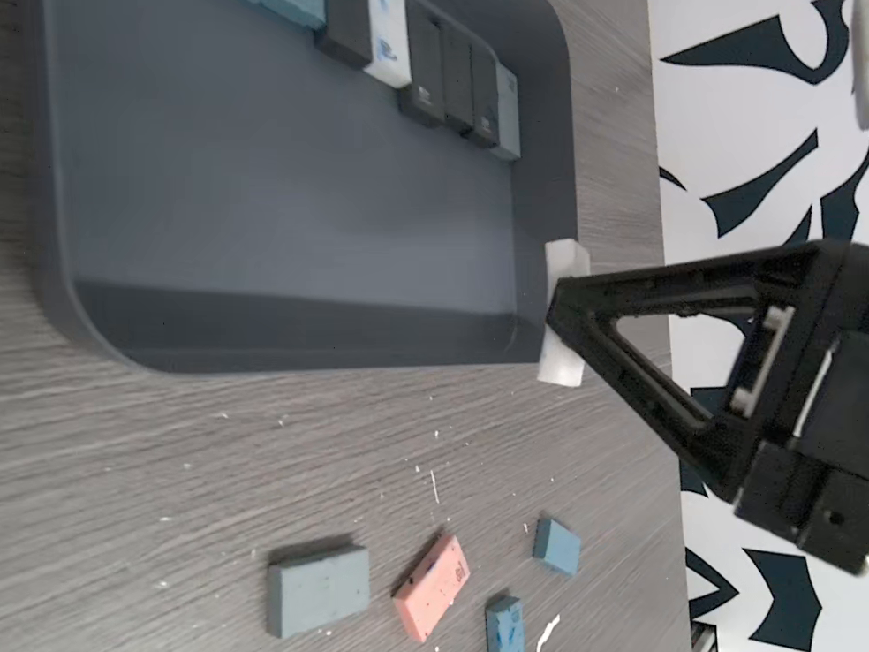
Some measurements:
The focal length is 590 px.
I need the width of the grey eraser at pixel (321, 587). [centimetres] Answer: It measures about 2.7 centimeters.
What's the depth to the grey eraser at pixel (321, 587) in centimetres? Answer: 23.3 centimeters from the camera.
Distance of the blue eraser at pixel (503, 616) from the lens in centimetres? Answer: Maybe 33.5 centimeters.
